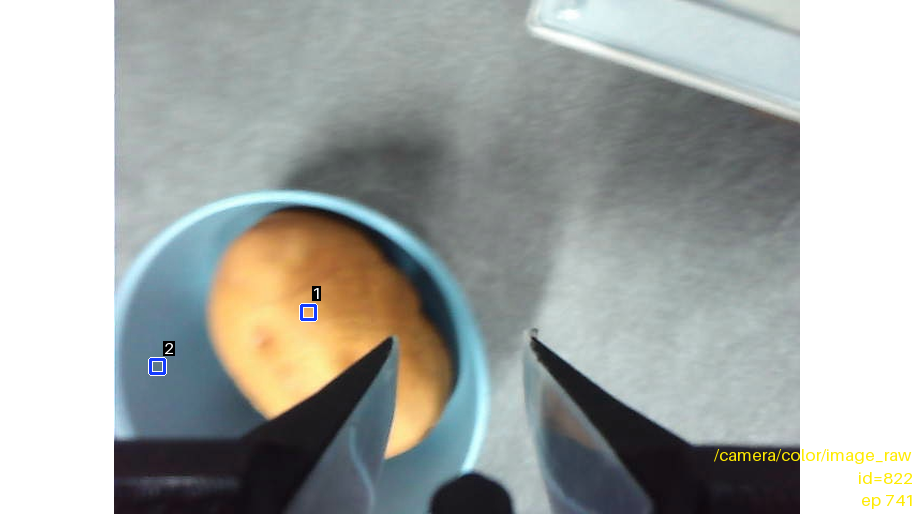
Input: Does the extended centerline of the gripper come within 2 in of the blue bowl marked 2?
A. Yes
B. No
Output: B
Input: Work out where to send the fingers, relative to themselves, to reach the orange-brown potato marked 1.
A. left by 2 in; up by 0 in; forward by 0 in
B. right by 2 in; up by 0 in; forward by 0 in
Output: A
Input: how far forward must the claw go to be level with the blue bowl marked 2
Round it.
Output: 1 in
